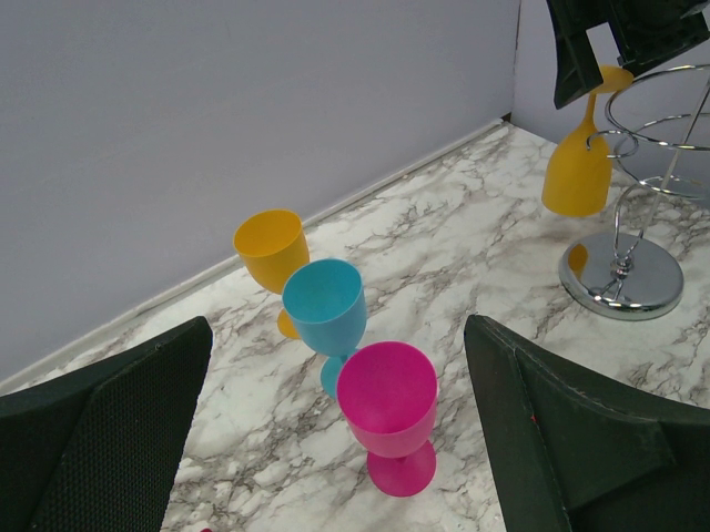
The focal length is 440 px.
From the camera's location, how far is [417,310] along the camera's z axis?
23.70 inches

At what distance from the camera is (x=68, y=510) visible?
0.246 ft

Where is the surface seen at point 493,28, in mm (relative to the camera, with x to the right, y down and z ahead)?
(247, -448, 793)

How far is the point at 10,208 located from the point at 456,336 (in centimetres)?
58.1

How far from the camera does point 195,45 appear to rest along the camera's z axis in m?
0.55

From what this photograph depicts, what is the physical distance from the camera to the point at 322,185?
0.77m

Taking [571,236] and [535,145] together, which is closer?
[571,236]

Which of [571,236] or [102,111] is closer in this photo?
[102,111]

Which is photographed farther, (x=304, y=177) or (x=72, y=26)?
(x=304, y=177)

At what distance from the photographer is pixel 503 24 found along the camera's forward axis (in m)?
0.80

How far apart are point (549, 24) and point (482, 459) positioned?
2.442 feet

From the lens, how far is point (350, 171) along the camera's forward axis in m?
0.79

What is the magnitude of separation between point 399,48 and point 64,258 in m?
0.60

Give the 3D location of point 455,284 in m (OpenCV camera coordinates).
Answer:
(0.138, 0.018, 0.625)

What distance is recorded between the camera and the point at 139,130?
22.14 inches

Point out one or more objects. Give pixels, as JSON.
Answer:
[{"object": "pink glass", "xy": [388, 405]}, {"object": "hanging glass", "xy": [577, 166]}]

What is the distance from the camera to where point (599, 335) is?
53.2cm

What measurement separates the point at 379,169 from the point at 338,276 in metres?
0.42
